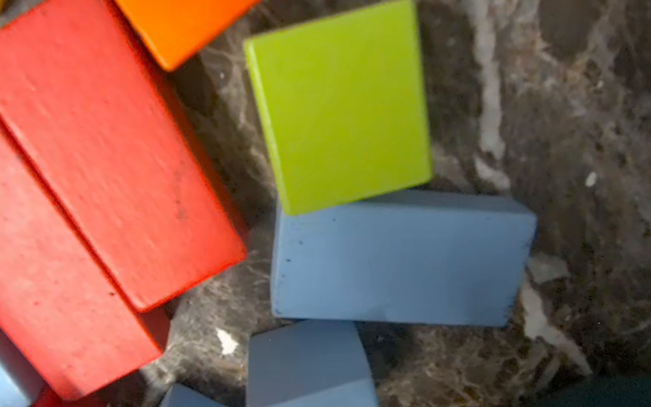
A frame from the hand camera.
Tell me the distance from the viewpoint to the point at (555, 48). In inches, please.
Answer:
4.9 inches
Taking depth into account, what's the distance between the point at (150, 149) and the point at (636, 186) in inches?
Answer:
4.8 inches
i need the depth for the point at (592, 146)
In inches, please.
Answer:
5.2 inches
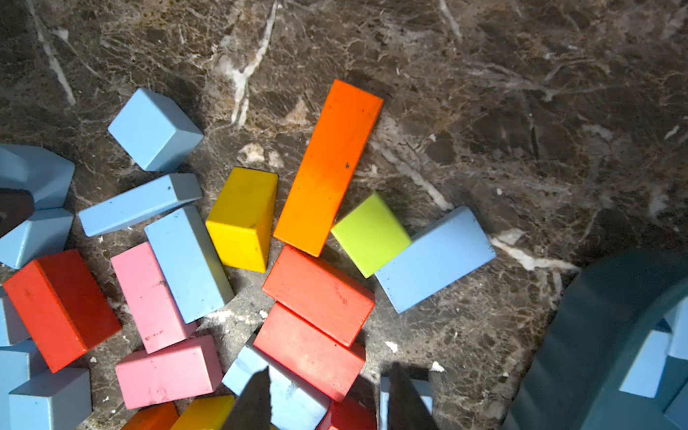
Tell me the distance from the viewpoint to the point at (95, 390). In inches, please.
Answer:
8.8 inches
Taking depth into account, what's the distance between the point at (68, 16) and the point at (556, 427) in inches?
Answer:
13.4 inches
i need the depth for the point at (285, 340)
In inches, please.
Answer:
7.6 inches
